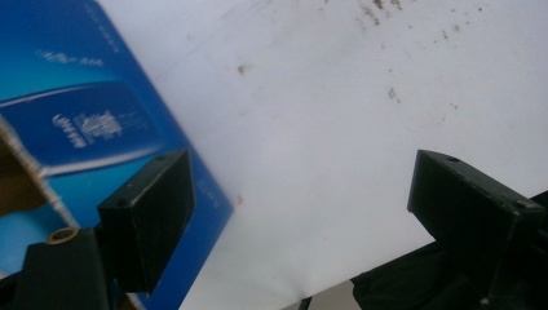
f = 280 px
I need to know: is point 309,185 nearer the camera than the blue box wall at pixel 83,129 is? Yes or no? No
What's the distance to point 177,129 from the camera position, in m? Maybe 0.279 m.
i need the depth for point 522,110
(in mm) Depth: 255 mm.
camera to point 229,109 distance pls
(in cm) It's roughly 28.0 cm from the lens.
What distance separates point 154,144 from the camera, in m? Roughly 0.232 m.
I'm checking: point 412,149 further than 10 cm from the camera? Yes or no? Yes
